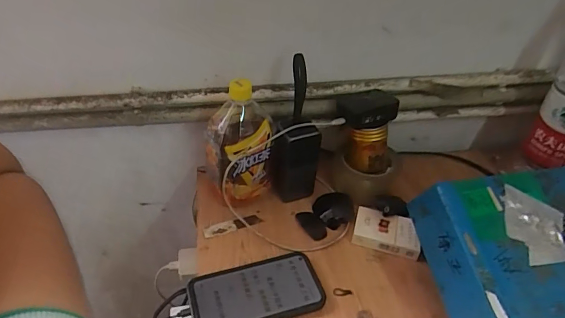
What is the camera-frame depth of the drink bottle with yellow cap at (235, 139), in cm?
59.5
